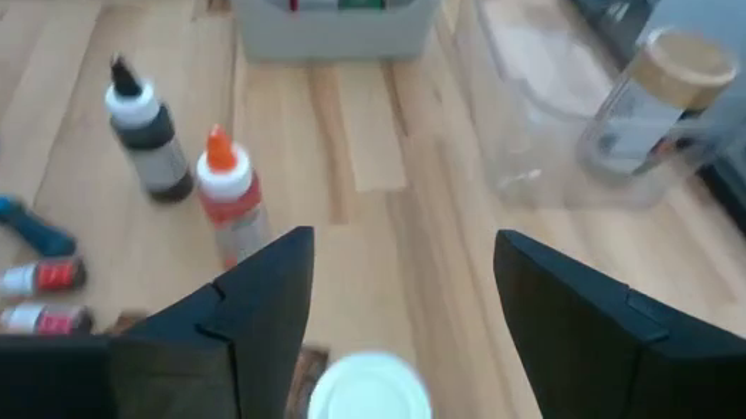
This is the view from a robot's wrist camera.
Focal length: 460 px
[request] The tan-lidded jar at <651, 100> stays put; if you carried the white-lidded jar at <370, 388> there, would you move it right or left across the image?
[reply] Right
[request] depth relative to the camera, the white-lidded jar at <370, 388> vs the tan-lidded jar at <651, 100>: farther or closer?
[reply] Closer
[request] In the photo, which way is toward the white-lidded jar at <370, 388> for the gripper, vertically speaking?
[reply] Down
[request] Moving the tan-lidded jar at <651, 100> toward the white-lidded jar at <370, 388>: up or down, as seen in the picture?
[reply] Down
